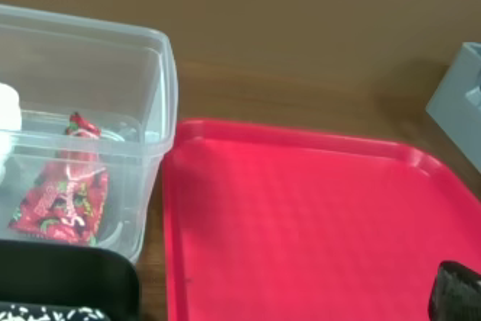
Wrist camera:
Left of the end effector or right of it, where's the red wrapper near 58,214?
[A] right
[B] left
B
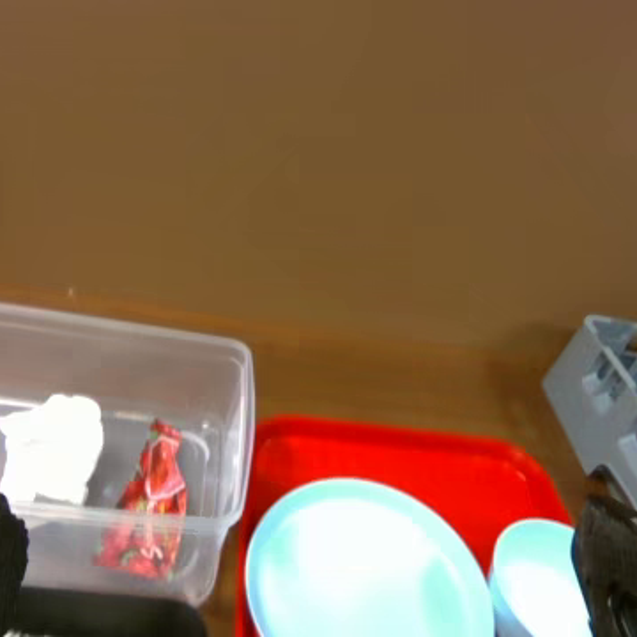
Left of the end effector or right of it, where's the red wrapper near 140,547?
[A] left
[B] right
A
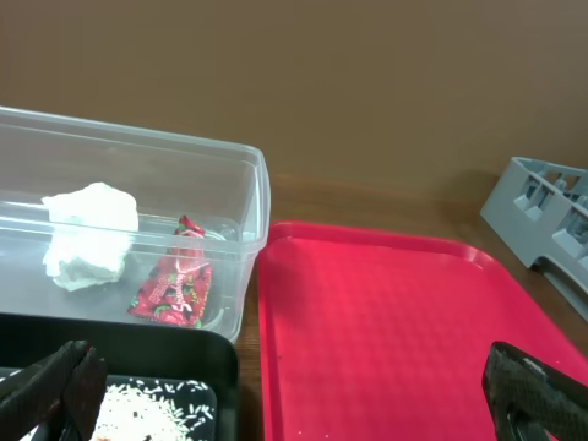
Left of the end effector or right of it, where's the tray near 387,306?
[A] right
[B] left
A
